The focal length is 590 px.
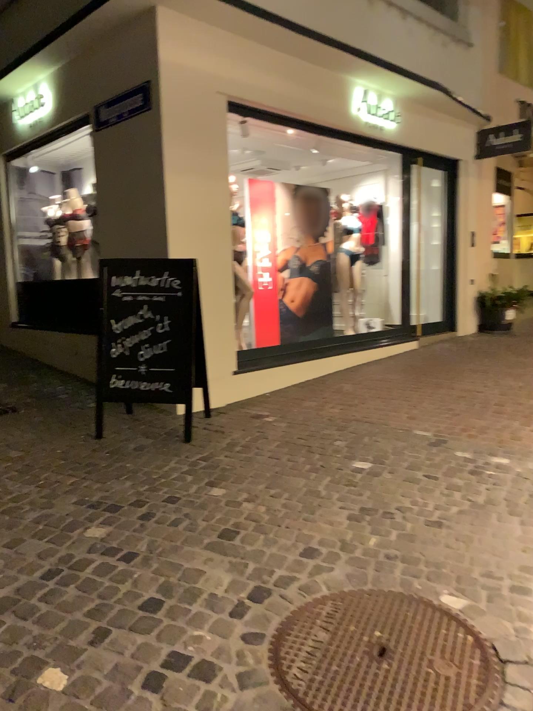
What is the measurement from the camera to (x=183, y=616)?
211cm

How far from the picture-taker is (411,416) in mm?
4406

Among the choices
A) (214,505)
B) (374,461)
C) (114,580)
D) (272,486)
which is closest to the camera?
(114,580)

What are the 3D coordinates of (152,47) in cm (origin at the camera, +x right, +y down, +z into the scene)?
(-83, -220, 431)

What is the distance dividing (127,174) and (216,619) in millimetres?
3675

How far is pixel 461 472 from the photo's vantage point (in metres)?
3.35

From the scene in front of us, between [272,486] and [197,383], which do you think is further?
[197,383]

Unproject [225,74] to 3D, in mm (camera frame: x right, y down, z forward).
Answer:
(-328, -2211, 4766)

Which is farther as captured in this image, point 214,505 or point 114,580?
point 214,505

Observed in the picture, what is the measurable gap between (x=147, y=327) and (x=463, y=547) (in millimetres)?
2425

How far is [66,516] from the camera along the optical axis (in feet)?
9.43

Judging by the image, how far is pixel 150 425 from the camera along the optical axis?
4.28 metres

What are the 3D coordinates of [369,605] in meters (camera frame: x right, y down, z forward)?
(0.38, 0.94, 2.15)

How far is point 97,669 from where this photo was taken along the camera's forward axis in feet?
6.08

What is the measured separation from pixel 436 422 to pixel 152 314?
7.10ft

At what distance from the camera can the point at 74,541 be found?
264 cm

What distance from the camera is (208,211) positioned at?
4738 millimetres

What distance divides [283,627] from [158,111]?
3.68 m

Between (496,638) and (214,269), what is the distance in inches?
137

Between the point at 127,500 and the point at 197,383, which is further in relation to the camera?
the point at 197,383

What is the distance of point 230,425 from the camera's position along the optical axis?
14.2 ft

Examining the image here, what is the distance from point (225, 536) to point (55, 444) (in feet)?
5.66

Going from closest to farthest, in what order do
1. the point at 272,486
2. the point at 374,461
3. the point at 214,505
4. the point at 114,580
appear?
1. the point at 114,580
2. the point at 214,505
3. the point at 272,486
4. the point at 374,461
